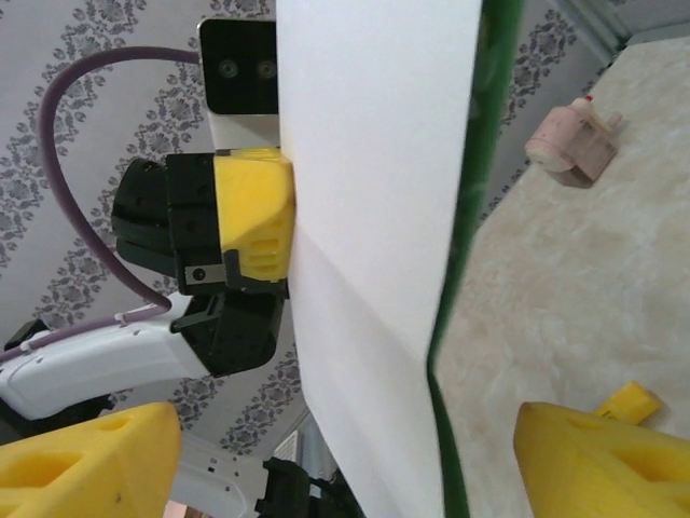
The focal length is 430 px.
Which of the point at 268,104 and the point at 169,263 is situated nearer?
the point at 268,104

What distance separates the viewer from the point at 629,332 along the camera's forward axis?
37.9 centimetres

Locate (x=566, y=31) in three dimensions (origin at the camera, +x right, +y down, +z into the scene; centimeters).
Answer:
(35.0, -36.6, 66.3)

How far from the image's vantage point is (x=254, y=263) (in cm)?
15.9

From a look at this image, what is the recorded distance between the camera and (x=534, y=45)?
2.180 ft

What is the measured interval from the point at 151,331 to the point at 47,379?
0.348 ft

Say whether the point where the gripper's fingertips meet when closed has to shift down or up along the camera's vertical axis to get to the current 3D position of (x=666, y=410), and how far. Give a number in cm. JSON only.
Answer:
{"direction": "down", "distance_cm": 7.7}

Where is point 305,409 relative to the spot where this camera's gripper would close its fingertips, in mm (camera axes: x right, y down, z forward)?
(-79, 251, 739)

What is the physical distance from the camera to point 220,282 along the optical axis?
0.700 ft

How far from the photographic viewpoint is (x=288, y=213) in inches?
5.36

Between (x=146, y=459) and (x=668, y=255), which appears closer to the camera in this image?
(x=146, y=459)

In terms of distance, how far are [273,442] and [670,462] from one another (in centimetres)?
88.1

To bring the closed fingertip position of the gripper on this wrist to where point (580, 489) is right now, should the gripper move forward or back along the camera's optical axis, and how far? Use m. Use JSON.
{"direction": "back", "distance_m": 0.024}

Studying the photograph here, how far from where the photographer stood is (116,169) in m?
0.641

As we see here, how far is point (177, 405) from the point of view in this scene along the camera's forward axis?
0.802m

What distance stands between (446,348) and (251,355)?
0.345 meters

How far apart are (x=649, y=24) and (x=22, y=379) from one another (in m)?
0.862

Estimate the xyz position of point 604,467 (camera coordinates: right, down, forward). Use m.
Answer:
(0.040, 0.031, 0.064)

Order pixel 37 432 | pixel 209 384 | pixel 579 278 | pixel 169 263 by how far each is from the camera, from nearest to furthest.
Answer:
pixel 169 263
pixel 37 432
pixel 579 278
pixel 209 384

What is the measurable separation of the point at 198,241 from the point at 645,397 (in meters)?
0.343

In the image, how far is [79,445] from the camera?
7.1 centimetres

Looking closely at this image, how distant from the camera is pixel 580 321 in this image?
1.406 ft

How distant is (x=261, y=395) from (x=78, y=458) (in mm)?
793

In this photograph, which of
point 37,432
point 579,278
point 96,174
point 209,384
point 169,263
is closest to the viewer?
point 169,263

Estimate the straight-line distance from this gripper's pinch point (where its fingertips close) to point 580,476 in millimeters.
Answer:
45

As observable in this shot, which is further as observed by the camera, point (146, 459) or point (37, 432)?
point (37, 432)

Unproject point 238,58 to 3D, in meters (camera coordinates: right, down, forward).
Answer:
(-0.049, -0.094, 0.194)
